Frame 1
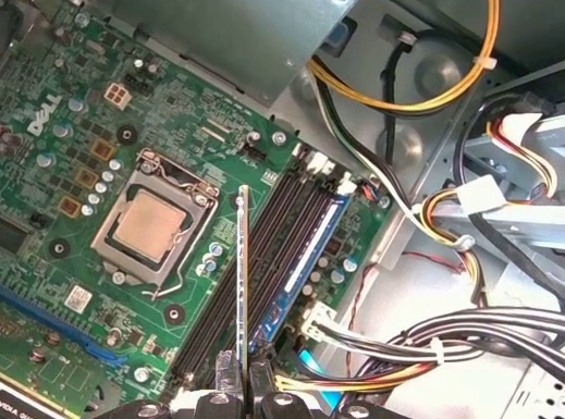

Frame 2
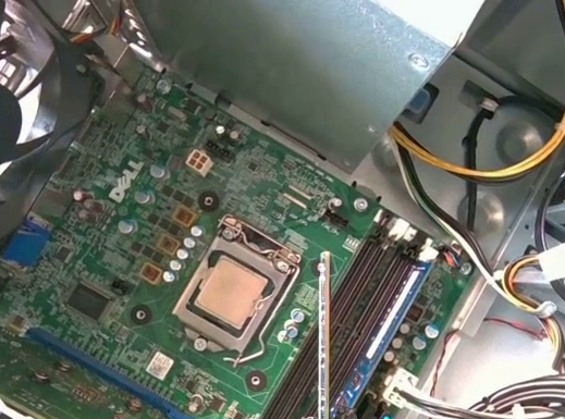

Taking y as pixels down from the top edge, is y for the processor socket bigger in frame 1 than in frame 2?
no
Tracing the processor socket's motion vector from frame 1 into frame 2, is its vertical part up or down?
down
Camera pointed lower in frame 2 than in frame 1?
no
